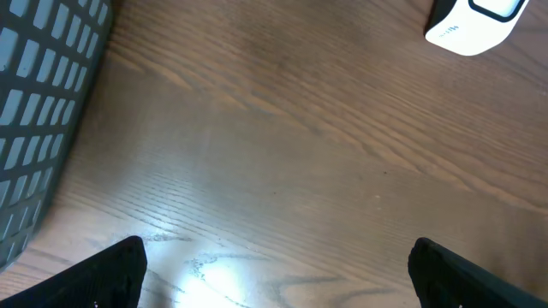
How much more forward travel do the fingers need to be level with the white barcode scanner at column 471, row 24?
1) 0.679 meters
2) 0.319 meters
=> 2
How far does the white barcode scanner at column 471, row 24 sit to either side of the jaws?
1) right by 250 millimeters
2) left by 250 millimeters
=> 1
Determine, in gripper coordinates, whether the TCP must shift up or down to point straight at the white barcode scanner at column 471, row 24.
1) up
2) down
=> 1
